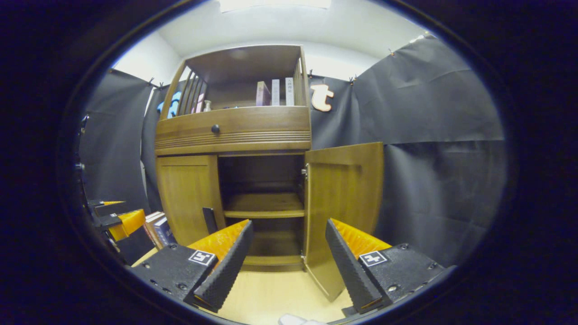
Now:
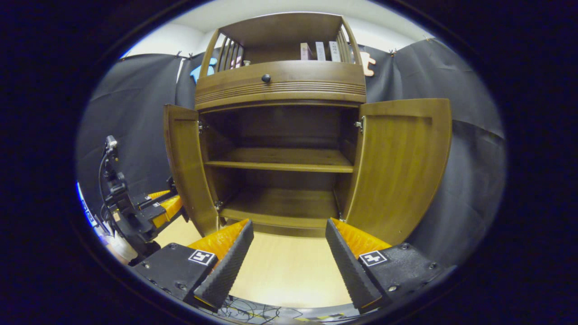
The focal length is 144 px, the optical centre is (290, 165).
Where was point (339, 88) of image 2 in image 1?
[284, 136]
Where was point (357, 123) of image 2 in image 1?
[303, 171]
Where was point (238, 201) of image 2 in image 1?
hidden
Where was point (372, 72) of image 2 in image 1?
[329, 106]
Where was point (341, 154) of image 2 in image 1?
[297, 197]
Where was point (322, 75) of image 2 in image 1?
[268, 123]
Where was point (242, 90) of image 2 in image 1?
[196, 140]
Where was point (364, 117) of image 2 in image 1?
[308, 164]
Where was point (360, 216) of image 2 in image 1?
[316, 253]
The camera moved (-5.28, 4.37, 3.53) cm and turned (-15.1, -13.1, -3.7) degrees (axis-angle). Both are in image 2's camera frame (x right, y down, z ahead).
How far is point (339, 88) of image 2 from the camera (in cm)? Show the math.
In image 1: (284, 136)
Lens distortion: too large to triangulate
Estimated depth ≈ 31.9 cm
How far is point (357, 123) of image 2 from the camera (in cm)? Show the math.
In image 1: (303, 171)
Lens distortion: too large to triangulate
Estimated depth ≈ 34.5 cm
